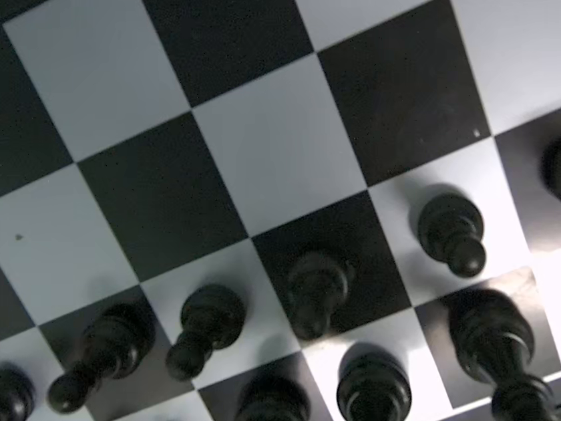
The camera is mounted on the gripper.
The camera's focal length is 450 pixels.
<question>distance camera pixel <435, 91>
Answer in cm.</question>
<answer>~9.8cm</answer>
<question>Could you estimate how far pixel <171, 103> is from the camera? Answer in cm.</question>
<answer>~11.1cm</answer>
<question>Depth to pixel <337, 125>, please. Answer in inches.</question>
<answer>~4.1in</answer>
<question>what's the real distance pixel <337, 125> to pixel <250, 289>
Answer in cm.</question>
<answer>~4.5cm</answer>
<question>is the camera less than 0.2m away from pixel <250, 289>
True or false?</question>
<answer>True</answer>
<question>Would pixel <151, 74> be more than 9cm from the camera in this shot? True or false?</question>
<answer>True</answer>
